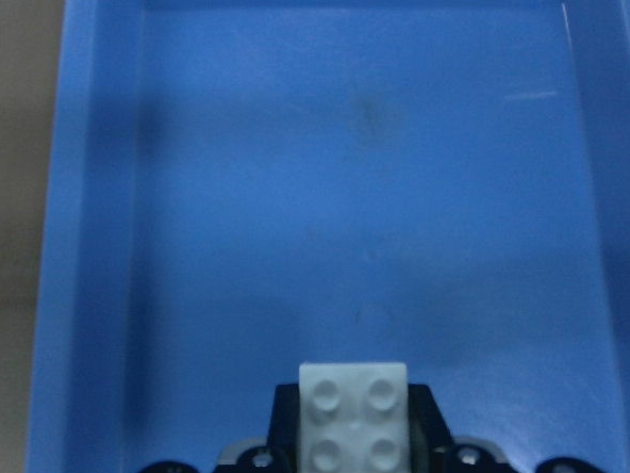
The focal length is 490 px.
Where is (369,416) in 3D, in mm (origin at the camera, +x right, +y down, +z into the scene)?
(15, 49, 134)

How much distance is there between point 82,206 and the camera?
0.196 metres

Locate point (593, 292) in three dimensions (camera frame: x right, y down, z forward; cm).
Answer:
(12.9, 2.6, 22.8)

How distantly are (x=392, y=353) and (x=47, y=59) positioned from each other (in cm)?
21.6

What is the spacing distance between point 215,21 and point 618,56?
193 mm

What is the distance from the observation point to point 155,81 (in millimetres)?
239

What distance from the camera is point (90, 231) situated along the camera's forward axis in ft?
0.651

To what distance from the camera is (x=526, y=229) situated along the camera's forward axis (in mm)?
232

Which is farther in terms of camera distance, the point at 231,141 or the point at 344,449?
the point at 231,141

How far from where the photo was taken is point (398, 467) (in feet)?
0.359

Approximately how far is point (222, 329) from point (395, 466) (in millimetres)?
123

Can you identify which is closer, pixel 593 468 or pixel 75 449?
pixel 593 468

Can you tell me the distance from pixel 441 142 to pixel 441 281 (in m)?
0.068

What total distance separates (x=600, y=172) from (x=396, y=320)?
0.122m

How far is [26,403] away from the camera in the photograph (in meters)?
0.210

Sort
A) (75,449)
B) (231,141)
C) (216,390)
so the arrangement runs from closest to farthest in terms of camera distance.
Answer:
(75,449) < (216,390) < (231,141)

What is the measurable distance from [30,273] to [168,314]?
0.065 metres

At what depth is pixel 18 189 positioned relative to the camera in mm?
228

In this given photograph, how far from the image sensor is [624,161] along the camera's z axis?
0.224 meters

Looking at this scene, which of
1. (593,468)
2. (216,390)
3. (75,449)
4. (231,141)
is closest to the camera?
(593,468)

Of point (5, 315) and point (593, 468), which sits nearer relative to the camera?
point (593, 468)

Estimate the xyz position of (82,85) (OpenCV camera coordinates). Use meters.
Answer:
(-0.097, -0.063, 0.205)

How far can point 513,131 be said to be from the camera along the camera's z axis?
242 millimetres
